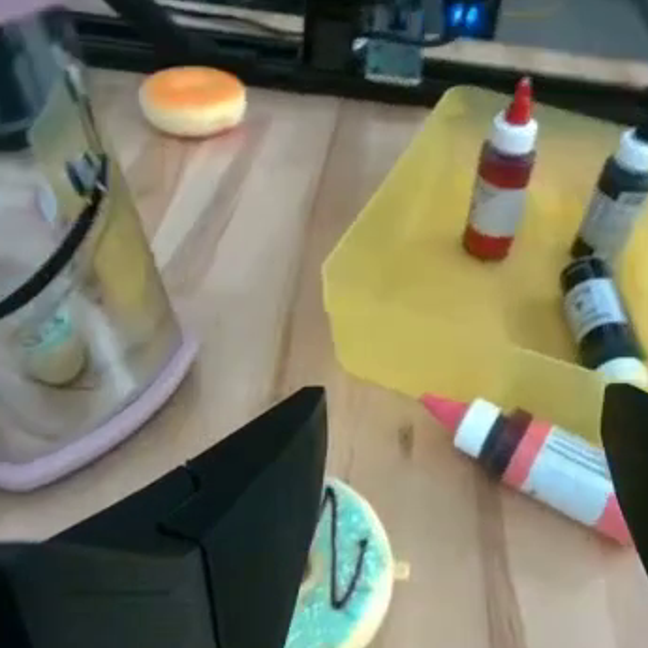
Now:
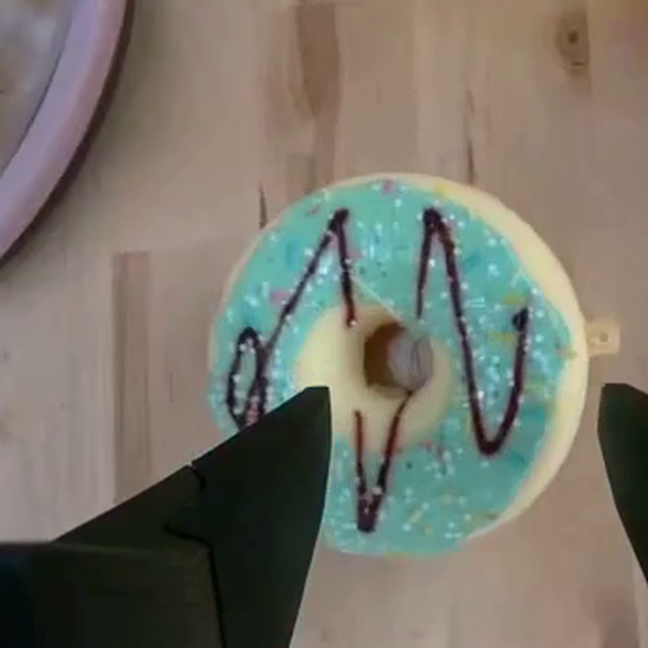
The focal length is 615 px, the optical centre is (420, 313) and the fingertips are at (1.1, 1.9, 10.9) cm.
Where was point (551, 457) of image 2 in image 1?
[370, 619]
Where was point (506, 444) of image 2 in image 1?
[346, 604]
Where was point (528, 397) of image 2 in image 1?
[362, 582]
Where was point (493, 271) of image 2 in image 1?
[354, 518]
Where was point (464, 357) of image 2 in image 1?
[332, 558]
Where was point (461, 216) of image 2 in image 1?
[342, 492]
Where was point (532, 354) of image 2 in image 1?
[366, 561]
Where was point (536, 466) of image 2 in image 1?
[361, 622]
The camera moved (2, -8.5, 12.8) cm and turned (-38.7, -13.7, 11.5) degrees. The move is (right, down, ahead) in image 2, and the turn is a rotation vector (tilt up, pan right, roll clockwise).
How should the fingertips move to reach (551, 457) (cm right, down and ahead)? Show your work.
In image 1: (370, 619)
Lens distortion: small
With the camera's turn undone = (370, 619) rotated by (38.7, 13.7, -11.5) degrees = (537, 170)
Shift in y = 170 - 457 = -287 px
Pixels from centre = 170 - 313 = -143 px
Depth = (focal length * move down - pixels from centre * move ahead) / shift = (615 * (-8.5) - (-143) * 12.8) / (-287) = (-5227.5 - (-1830.4)) / (-287) = -3397.1 / (-287) = 11.8 cm
Right of the camera = (x - centre x) * depth / focal length = (551 - 420) * 11.8 / 615 = 2.5 cm
Down from the camera = (y - centre y) * depth / focal length = (457 - 313) * 11.8 / 615 = 2.8 cm
From the fingertips = (right, down, depth) - fingertips = (2.5, 2.8, 11.8) - (1.1, 1.9, 10.9) = (1.4, 0.9, 0.9) cm
Between the fingers? maybe
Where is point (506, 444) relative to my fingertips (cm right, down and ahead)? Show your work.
In image 1: (346, 604)
Lens distortion: small
With the camera's turn undone = (346, 604) rotated by (38.7, 13.7, -11.5) degrees = (513, 161)
Shift in y = 161 - 444 = -283 px
Pixels from centre = 161 - 313 = -152 px
Depth = (focal length * move down - pixels from centre * move ahead) / shift = (615 * (-8.5) - (-152) * 12.8) / (-283) = (-5227.5 - (-1945.6)) / (-283) = -3281.9 / (-283) = 11.6 cm
Right of the camera = (x - centre x) * depth / focal length = (506 - 420) * 11.6 / 615 = 1.6 cm
Down from the camera = (y - centre y) * depth / focal length = (444 - 313) * 11.6 / 615 = 2.5 cm
From the fingertips = (right, down, depth) - fingertips = (1.6, 2.5, 11.6) - (1.1, 1.9, 10.9) = (0.5, 0.6, 0.7) cm
Between the fingers? yes
